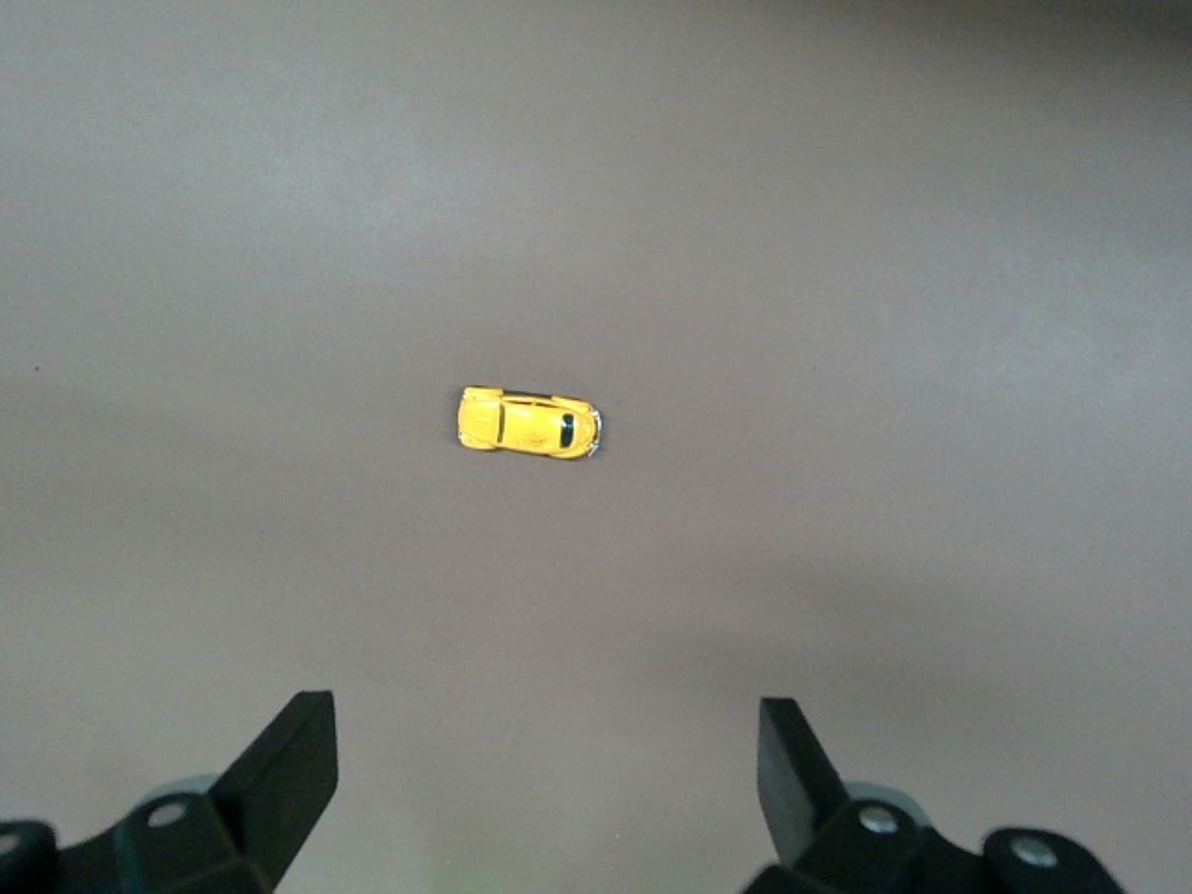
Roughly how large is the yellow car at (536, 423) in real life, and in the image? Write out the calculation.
Physical span ≈ 10.9 cm
Edges: (458, 416), (601, 430)
Apparent span = √((601 - 458)² + (430 - 416)²) = 144 px
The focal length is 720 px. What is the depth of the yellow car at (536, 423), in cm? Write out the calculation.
Depth = focal length · physical span / apparent span = 720 · 10.9 / 144 = 54.5 cm
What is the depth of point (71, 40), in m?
0.54
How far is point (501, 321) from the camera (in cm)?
56.6
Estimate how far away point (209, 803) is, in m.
0.11
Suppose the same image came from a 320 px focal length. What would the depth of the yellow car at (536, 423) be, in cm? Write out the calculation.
Depth = focal length · physical span / apparent span = 320 · 10.9 / 144 = 24.2 cm
